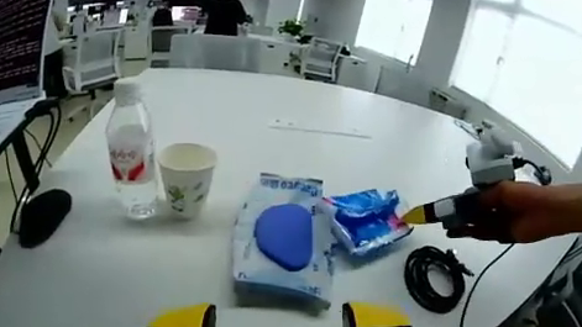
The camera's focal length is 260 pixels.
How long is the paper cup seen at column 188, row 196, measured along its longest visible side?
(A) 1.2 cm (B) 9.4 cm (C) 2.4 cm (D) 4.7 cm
(B) 9.4 cm
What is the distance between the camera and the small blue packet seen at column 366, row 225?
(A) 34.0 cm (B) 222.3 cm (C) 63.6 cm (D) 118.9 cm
(A) 34.0 cm
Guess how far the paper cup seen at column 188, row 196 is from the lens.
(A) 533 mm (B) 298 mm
(B) 298 mm
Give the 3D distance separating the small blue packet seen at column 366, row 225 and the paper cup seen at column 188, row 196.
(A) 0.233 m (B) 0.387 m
(A) 0.233 m
